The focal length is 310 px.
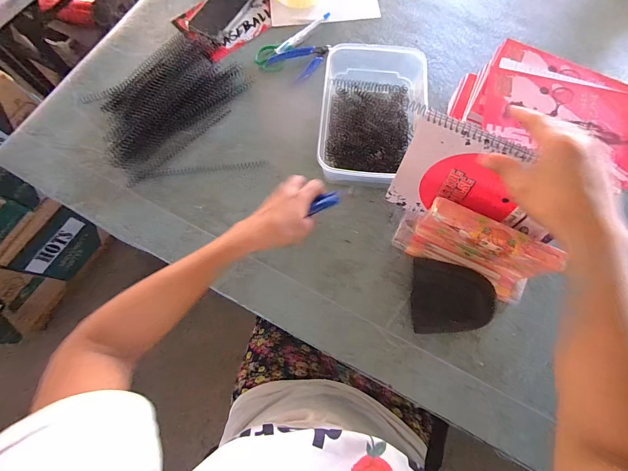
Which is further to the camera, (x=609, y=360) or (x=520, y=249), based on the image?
(x=520, y=249)

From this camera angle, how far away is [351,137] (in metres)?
0.491

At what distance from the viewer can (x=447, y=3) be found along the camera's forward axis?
0.609m

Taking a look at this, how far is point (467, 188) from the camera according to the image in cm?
36.9

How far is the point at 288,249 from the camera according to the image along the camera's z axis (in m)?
0.457

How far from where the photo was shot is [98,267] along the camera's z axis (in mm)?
1281

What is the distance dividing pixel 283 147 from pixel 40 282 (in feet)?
3.882

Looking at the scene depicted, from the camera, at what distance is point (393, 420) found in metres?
0.501

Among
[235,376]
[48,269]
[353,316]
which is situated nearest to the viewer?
[353,316]

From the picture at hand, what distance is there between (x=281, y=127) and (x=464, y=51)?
38.4 centimetres

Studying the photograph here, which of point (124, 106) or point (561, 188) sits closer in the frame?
point (561, 188)

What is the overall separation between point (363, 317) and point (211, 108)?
0.432 metres

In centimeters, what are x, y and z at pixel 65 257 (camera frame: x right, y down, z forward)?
(-93.2, 8.3, 116.1)

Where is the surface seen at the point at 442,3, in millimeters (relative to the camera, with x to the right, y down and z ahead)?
(253, -456, 608)

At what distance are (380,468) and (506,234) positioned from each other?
0.275 meters

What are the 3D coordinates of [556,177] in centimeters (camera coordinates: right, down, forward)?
(19.2, -4.6, 24.4)

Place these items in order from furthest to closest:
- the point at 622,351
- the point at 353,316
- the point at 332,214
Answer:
the point at 332,214, the point at 353,316, the point at 622,351

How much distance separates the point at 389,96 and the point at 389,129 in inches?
3.85

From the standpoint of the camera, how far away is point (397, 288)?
0.449 meters

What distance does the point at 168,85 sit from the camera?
540 millimetres

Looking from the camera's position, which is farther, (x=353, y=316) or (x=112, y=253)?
(x=112, y=253)

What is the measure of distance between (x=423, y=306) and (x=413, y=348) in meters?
0.059

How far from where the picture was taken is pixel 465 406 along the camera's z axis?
1.324 ft
